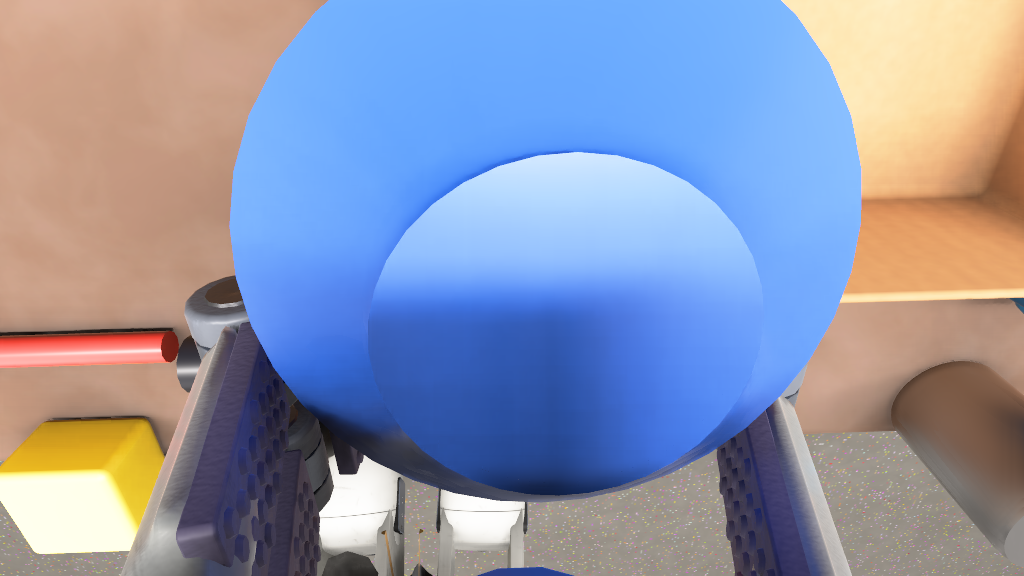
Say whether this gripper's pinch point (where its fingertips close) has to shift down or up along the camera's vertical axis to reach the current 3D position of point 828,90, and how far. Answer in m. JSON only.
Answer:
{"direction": "up", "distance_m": 0.022}

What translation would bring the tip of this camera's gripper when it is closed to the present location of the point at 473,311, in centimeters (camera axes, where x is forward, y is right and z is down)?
(-8.3, -0.2, 0.0)

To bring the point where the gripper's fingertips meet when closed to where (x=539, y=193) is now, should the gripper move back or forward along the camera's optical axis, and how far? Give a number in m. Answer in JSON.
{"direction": "back", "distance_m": 0.087}

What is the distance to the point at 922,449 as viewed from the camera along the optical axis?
12.29 inches

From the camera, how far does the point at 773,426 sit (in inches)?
3.26

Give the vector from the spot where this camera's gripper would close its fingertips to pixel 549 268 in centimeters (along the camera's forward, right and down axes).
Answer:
(-8.5, 0.4, -0.4)

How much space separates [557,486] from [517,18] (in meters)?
0.044

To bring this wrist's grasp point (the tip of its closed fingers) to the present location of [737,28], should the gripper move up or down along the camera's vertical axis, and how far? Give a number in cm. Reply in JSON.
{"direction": "up", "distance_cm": 2.6}

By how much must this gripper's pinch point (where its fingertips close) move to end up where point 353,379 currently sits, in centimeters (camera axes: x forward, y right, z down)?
(-7.0, -1.6, 0.7)

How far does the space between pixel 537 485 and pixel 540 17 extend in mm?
44

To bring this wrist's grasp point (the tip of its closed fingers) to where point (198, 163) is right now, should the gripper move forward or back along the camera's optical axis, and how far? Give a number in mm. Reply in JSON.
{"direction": "forward", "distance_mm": 123}

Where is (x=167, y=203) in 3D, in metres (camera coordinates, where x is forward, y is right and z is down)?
(0.264, -0.156, -0.038)

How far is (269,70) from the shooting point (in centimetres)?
23.8

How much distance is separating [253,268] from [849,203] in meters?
0.064

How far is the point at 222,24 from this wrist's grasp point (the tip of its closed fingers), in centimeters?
18.2

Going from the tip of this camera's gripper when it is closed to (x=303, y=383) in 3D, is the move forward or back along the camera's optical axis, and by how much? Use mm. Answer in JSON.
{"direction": "back", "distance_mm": 64}

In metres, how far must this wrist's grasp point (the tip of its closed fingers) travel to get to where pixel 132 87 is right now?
0.206

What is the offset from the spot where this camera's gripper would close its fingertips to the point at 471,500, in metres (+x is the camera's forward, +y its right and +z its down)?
(0.527, -0.045, 0.238)

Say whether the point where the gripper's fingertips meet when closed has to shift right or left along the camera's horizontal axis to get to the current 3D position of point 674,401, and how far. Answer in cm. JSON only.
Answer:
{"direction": "right", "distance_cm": 1.6}

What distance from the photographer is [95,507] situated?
0.973 feet
